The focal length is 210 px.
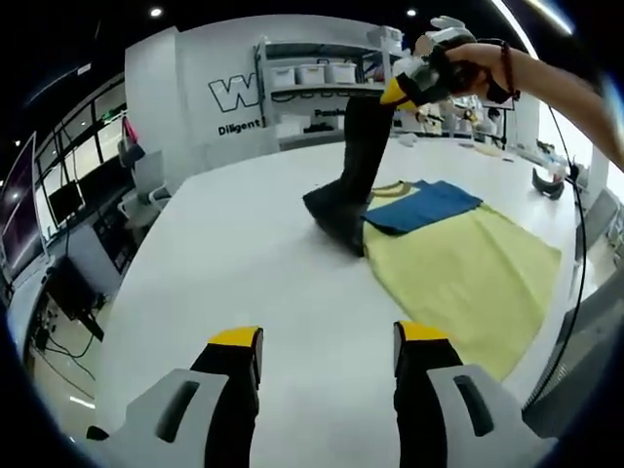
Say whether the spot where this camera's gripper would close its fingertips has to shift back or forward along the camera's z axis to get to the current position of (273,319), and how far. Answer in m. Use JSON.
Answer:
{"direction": "forward", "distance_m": 0.084}

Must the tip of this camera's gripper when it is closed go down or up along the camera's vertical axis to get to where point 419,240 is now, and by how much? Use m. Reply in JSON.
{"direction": "up", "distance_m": 0.041}

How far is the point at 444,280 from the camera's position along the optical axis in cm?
22.2

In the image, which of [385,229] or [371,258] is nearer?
[371,258]

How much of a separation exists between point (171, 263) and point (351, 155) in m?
0.358

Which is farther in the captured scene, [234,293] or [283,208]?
[283,208]

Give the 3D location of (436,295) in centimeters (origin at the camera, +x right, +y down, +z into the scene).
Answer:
(13.9, 7.2, 20.5)

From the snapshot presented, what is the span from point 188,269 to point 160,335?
0.129 metres

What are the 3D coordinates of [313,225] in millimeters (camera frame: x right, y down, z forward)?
(-6, -15, 361)

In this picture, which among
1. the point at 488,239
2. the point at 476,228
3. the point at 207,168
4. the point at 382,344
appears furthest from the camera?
the point at 207,168

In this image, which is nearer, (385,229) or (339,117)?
(385,229)

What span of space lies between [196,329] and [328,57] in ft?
10.776

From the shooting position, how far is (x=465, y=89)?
0.541 feet

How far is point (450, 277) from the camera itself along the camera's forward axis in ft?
0.732

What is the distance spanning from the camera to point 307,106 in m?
2.413

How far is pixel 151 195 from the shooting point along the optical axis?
1.265 meters

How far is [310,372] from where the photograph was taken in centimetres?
15.5

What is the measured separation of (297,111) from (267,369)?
2851 mm

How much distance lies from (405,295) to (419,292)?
0.063 ft

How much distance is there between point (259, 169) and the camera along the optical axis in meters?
0.757

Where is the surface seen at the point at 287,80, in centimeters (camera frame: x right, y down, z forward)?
(-31.0, -160.0, 170.3)

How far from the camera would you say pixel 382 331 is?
7.21 inches

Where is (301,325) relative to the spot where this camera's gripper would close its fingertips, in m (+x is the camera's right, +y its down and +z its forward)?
(-0.013, 0.044, 0.076)

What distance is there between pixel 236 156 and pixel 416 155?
912 mm

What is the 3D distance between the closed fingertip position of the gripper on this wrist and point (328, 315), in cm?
9.2

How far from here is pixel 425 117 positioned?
1099 millimetres

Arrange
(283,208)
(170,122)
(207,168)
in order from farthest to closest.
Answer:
(170,122), (207,168), (283,208)
